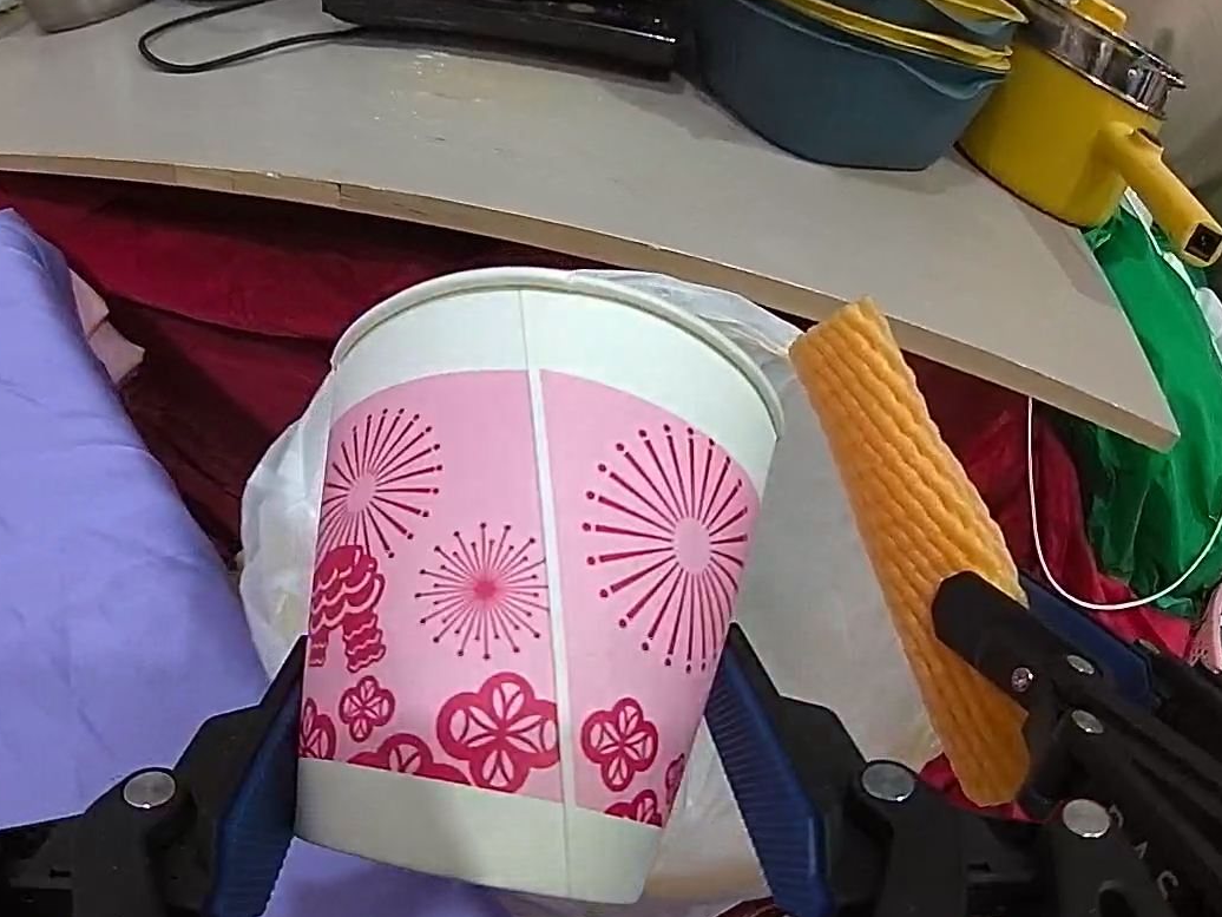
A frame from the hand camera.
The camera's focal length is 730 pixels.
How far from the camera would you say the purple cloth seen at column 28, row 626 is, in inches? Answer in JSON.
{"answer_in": 8.9}
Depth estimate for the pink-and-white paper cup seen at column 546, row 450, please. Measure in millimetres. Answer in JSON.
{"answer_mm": 94}
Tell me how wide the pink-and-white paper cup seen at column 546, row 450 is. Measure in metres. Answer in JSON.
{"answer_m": 0.062}
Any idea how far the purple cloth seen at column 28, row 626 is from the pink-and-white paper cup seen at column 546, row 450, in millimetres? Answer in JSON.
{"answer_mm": 239}
